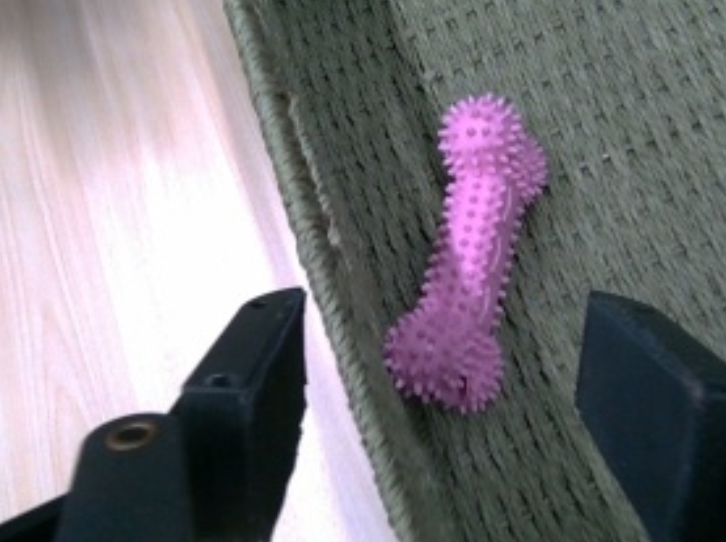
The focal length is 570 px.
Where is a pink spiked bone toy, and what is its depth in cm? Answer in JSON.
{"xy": [444, 360], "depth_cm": 19.3}
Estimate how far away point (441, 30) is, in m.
0.284
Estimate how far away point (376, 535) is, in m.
0.238
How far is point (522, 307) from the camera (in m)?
0.243
